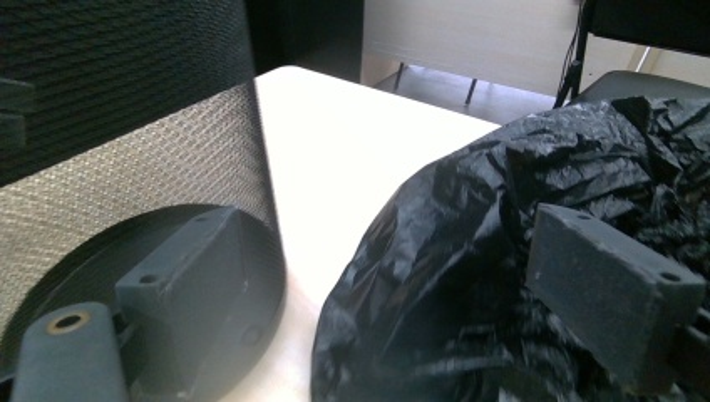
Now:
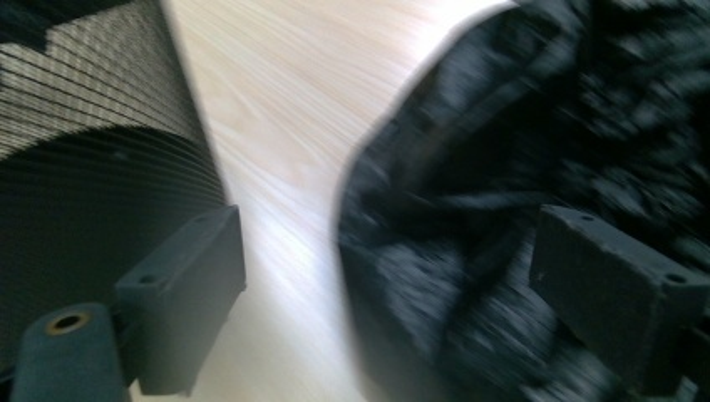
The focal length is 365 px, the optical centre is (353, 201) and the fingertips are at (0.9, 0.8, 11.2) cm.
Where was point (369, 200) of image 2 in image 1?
[338, 353]
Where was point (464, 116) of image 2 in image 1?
[419, 270]
